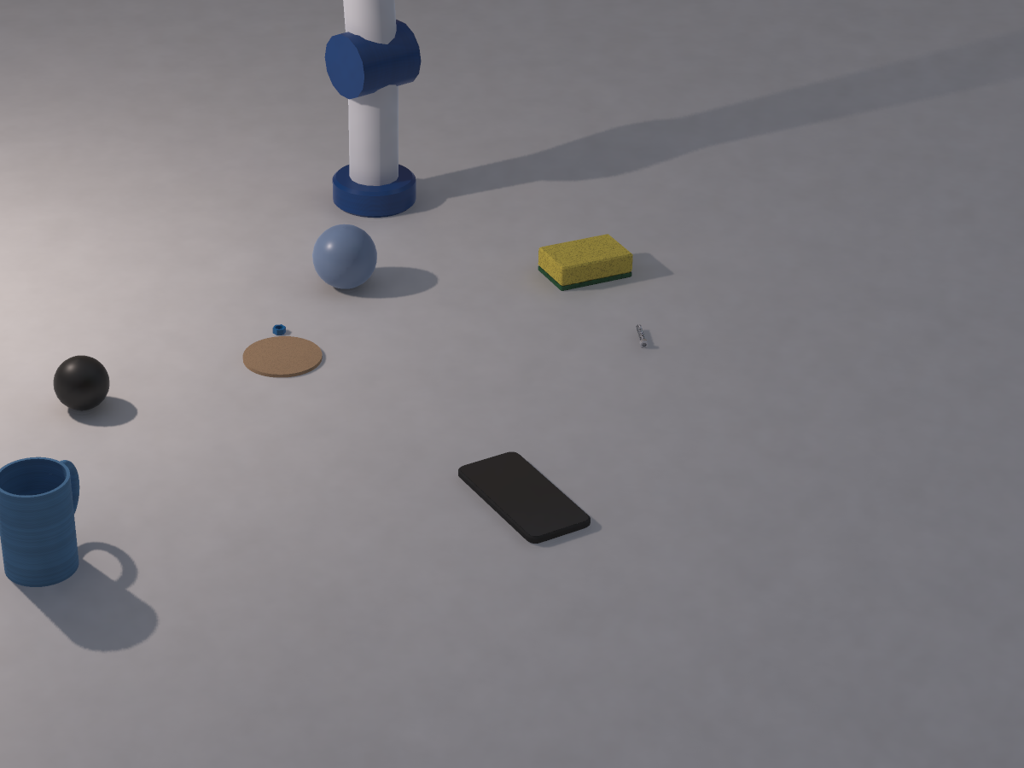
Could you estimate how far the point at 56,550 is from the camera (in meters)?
1.774

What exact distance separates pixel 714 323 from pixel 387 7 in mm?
550

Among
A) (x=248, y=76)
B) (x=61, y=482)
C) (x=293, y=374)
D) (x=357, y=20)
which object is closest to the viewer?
(x=61, y=482)

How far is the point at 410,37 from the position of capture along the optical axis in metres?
2.411

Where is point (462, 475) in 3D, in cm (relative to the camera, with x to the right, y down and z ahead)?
(-4.8, 9.0, 195.0)

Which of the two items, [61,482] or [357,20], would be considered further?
[357,20]

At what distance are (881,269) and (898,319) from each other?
5.06 inches

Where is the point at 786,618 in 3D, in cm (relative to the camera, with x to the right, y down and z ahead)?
(24.4, 20.8, 177.2)

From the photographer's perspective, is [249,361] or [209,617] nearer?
[209,617]

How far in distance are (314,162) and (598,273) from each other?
49.2cm

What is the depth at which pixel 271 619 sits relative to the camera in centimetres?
175.2

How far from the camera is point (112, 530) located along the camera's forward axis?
1.865 m

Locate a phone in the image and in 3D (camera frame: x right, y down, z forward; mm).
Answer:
[524,497], at (12, 110, 1916)

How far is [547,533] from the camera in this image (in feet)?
6.115

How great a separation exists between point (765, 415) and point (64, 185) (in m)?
0.991

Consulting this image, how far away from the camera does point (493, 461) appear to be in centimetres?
197.2

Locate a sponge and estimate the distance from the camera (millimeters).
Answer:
(584, 262), 2312 millimeters

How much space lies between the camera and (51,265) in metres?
2.337

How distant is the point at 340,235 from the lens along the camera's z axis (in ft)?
7.426
